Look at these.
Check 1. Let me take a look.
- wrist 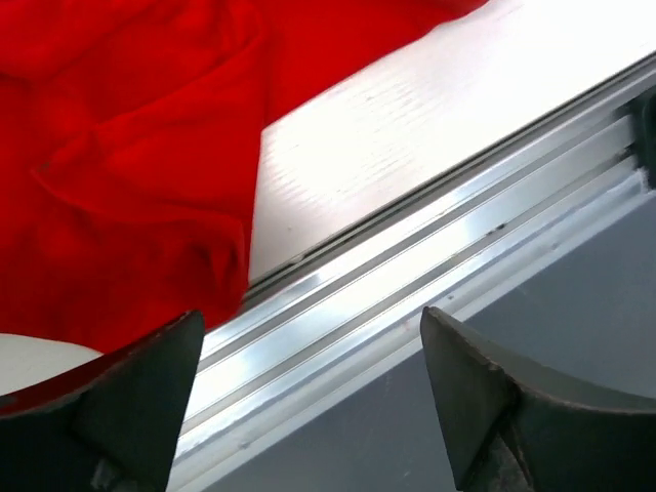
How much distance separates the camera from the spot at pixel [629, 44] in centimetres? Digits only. 25
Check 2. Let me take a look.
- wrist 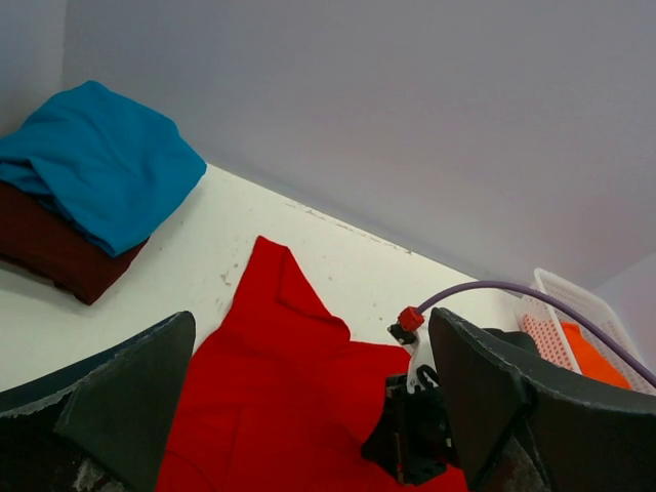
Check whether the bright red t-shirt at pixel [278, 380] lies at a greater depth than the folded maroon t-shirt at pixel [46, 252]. Yes.
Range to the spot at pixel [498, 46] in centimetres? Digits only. 59
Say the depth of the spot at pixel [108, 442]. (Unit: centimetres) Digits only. 9
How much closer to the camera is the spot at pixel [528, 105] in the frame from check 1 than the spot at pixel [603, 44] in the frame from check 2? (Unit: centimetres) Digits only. 35
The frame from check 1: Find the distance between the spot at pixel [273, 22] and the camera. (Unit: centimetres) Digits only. 17
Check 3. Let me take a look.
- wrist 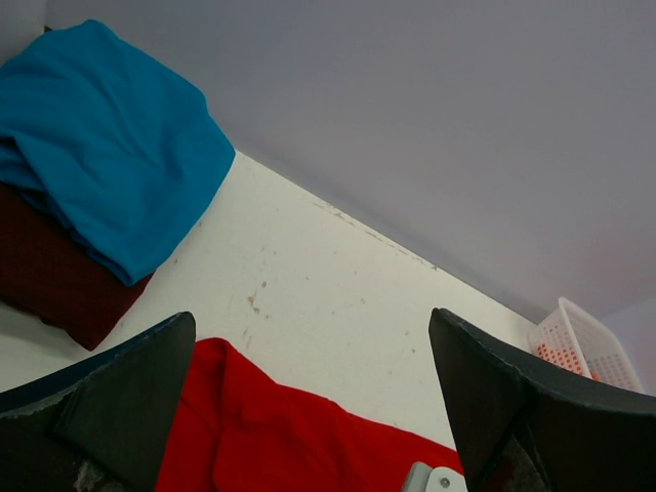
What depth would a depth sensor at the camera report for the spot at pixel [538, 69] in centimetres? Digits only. 51
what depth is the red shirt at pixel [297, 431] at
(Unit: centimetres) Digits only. 38
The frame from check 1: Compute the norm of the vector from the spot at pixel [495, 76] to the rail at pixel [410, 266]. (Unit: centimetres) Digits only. 12
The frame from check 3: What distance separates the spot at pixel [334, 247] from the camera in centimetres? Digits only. 61
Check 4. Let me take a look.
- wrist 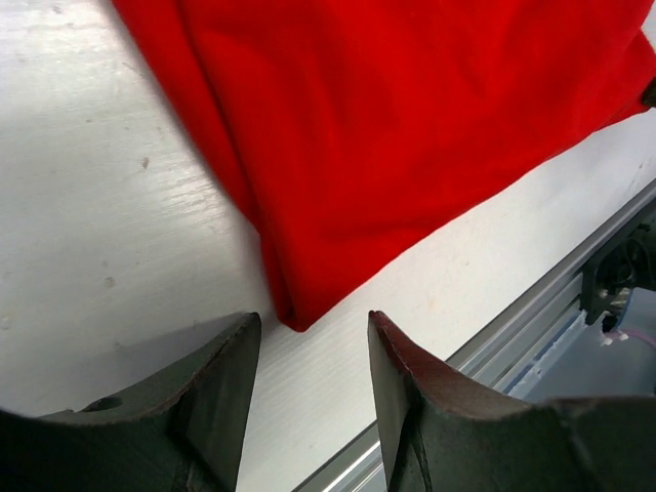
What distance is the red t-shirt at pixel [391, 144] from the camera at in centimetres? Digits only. 15
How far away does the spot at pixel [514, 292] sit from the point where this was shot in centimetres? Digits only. 28
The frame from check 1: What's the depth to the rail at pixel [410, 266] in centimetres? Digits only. 24
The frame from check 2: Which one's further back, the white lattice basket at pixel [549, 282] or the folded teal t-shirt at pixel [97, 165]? white lattice basket
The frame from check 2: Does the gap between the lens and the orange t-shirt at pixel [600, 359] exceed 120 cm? No.
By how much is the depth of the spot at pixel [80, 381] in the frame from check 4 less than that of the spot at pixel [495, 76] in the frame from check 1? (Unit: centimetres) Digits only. 11
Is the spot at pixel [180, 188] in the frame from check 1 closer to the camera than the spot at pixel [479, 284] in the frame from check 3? Yes.
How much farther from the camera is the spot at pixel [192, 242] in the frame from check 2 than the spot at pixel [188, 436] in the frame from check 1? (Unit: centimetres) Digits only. 35
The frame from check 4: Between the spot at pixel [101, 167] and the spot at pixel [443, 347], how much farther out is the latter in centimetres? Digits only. 13
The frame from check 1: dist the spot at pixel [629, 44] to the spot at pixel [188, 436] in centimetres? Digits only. 36
